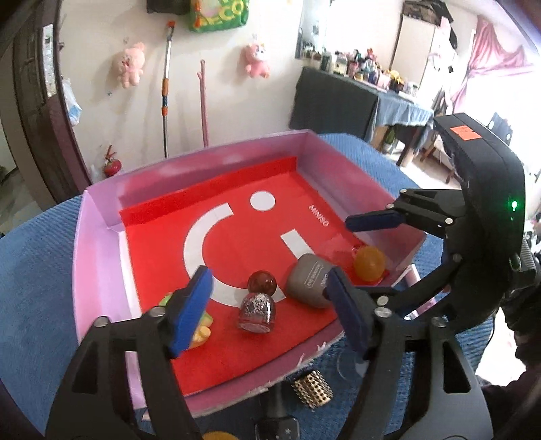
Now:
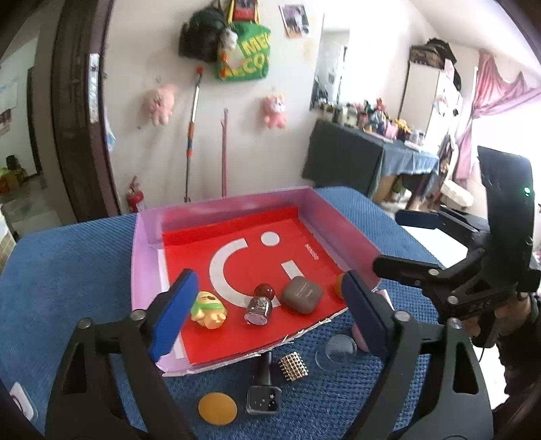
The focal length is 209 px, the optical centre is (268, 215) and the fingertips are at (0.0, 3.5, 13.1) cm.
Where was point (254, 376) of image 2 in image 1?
[262, 404]
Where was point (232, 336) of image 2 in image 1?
[224, 353]
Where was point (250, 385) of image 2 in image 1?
[259, 418]
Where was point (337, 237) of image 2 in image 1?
[350, 193]
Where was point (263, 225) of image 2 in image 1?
[252, 183]
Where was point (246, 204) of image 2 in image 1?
[228, 157]
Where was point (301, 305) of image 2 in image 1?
[315, 298]
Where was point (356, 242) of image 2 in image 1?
[375, 198]
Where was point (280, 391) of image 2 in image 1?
[298, 423]
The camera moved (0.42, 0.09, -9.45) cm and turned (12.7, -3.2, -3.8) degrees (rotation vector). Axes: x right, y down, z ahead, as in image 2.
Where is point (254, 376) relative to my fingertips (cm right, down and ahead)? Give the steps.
Match in image 1: (262, 404)
Lens distortion: too large to triangulate
Depth ≈ 17.5 cm
Right of the camera ≈ -1.5 cm
Down from the camera ≈ 17.2 cm
Offset = (right, down, depth) − fingertips = (-1.5, 17.2, 17.5) − (0.0, 3.5, 13.1) = (-1.5, 13.7, 4.4) cm
Between the fingers? no
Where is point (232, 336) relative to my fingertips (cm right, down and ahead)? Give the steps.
Match in image 1: (224, 353)
Lens distortion: large, but it has little effect on this depth
Corrected for the turn = (224, 353) rotated by (-12.7, 3.2, 3.8) degrees = (216, 426)
Parallax in y = 426 − 336 = 90 px
Pixels from centre = 426 − 215 = 211 px
Depth = (focal length × move down − pixels from centre × move ahead) / parallax = (209 × 0.09 − 211 × (-9.45)) / 90 = (18.81 − (-1993.95)) / 90 = 2012.76 / 90 = 22.4 cm
Right of the camera ≈ -4.4 cm
Down from the camera ≈ 14.8 cm
Offset = (right, down, depth) − fingertips = (-4.4, 14.8, 22.4) − (0.0, 3.5, 13.1) = (-4.4, 11.3, 9.3) cm
Between the fingers? no
